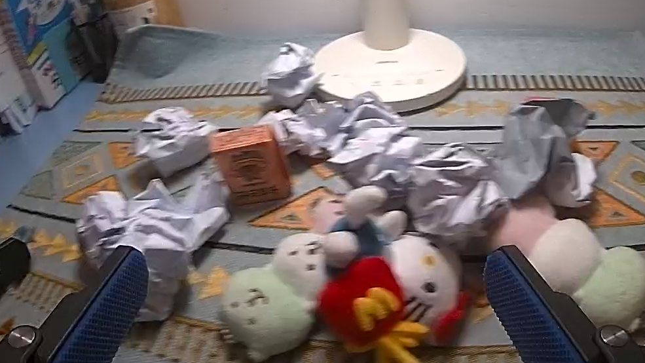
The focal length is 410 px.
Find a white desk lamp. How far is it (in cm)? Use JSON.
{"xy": [412, 69], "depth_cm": 37.1}
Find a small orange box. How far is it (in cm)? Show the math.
Pixel: (252, 164)
Endpoints: (220, 171), (285, 159)
Size in pixels = √((285 - 220)² + (171 - 159)²) = 66 px
Physical size ≈ 4.4 cm
Distance = focal length · physical size / size in pixels = 410 · 4.4 / 66 = 27.3 cm
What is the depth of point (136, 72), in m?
0.482
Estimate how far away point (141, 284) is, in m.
0.104
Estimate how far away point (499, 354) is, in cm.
16.7
